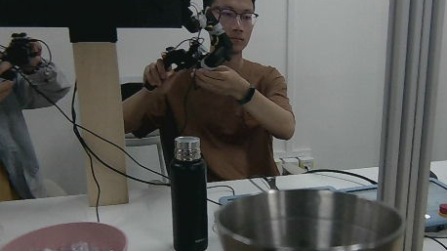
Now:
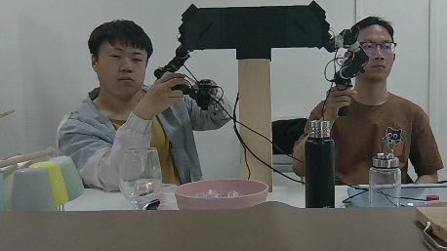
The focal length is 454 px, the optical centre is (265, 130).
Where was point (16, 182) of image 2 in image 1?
out of view
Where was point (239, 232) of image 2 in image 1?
out of view
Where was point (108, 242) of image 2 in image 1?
out of view
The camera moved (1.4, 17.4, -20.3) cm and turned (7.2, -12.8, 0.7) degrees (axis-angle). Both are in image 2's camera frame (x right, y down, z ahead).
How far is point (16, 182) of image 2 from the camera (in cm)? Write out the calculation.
Same point in image 1: out of view, so can't triangulate
Estimated depth ≈ 81.7 cm
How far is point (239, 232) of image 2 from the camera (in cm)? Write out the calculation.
Same point in image 1: out of view, so can't triangulate
Estimated depth ≈ 61.9 cm
